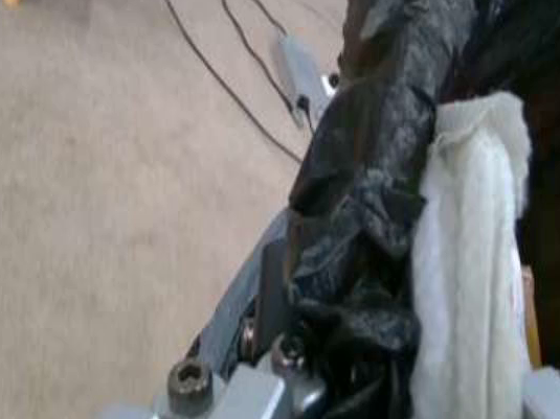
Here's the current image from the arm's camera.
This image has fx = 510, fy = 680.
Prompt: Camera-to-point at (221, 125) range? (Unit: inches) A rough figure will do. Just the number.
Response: 46

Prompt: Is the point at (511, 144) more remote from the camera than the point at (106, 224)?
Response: No.

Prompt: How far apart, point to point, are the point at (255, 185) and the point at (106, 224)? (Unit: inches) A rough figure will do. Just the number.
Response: 15

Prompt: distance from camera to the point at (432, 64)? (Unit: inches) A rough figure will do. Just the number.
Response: 4

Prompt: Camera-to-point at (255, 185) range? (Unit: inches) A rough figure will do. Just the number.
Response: 44

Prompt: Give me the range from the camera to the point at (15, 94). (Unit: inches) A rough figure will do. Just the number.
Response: 34

